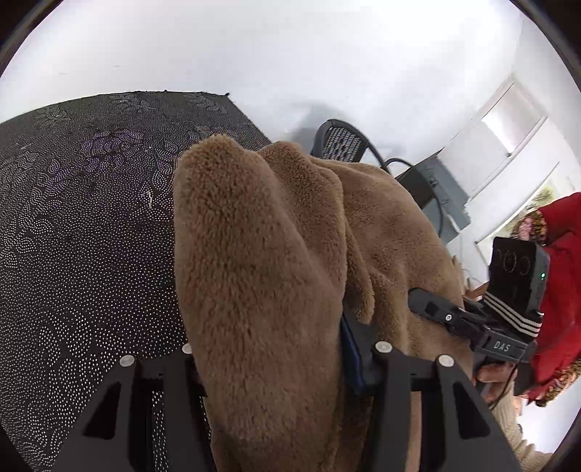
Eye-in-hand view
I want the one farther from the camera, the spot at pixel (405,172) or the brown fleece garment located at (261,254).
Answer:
spot at pixel (405,172)
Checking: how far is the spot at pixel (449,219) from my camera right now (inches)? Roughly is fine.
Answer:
88
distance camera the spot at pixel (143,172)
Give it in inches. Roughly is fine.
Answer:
8
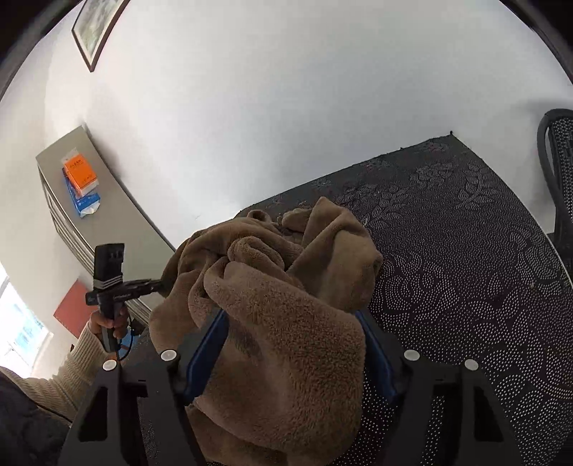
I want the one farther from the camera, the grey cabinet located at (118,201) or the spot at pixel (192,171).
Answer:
grey cabinet located at (118,201)
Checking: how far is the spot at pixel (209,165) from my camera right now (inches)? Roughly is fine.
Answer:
32
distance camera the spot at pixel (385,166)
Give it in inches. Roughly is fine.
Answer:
19
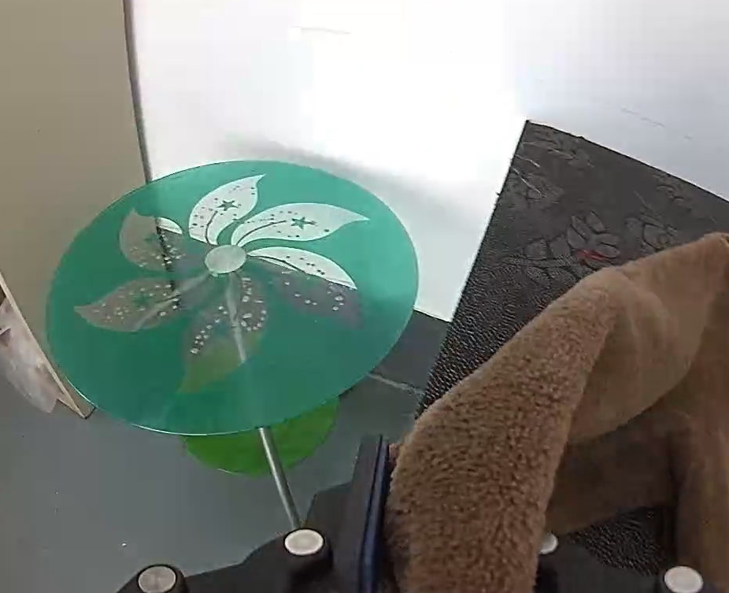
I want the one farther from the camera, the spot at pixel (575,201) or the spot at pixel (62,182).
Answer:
spot at pixel (62,182)
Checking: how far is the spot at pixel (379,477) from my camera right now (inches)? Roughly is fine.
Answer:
4
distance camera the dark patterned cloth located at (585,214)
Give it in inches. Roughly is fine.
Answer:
16
